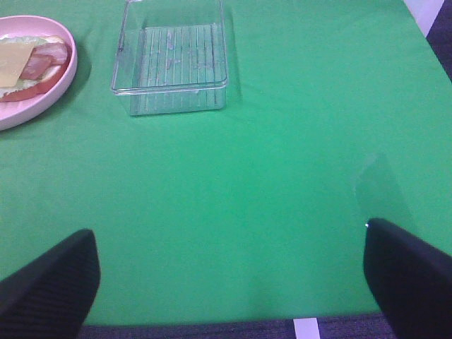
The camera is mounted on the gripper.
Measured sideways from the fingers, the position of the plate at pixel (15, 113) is 23 cm left.
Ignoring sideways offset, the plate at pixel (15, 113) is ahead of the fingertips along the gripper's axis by 30 cm.
